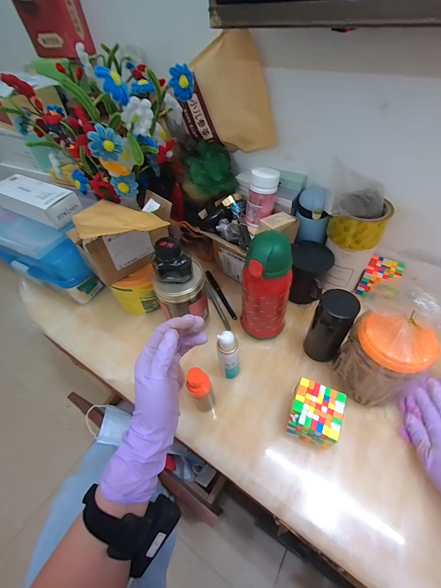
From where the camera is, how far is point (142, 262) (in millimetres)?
498

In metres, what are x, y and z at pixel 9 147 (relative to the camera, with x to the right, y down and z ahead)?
(-0.493, -0.343, 0.624)

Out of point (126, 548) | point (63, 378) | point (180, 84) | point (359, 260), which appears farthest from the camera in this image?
point (63, 378)

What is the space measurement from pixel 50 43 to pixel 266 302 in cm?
69.1

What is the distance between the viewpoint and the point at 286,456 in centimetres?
37.8

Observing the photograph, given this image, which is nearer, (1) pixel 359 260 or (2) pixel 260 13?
(2) pixel 260 13

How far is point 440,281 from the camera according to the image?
506mm

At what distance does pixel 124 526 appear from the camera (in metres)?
0.270

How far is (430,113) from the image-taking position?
39.1 cm

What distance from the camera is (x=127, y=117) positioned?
378mm

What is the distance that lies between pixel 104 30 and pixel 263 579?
4.438ft

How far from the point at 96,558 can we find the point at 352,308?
1.317 ft

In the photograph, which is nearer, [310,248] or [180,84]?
[180,84]

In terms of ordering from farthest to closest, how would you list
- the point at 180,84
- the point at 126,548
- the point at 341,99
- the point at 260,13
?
1. the point at 341,99
2. the point at 180,84
3. the point at 260,13
4. the point at 126,548

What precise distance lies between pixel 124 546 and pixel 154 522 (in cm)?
3.8

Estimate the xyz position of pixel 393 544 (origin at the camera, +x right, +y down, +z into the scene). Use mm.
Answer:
(202, 292, 311)

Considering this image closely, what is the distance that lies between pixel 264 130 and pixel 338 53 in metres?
0.144

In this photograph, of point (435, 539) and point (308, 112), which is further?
point (308, 112)

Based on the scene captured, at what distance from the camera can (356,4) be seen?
27.2 centimetres

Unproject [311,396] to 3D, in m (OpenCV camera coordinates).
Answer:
(0.125, 0.141, 0.367)

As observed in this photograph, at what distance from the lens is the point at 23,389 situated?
1.048 m

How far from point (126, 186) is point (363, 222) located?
401mm

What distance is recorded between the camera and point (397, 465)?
361 millimetres
